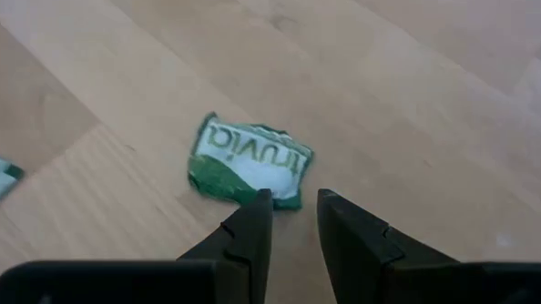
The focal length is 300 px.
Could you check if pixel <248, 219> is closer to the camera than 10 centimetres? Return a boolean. True
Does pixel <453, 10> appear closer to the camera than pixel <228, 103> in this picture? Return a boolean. False
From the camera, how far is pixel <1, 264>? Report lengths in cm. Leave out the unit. 9.7
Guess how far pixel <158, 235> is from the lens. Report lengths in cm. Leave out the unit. 10.4
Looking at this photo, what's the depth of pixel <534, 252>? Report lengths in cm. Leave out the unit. 10.9
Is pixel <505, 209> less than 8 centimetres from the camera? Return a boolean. False
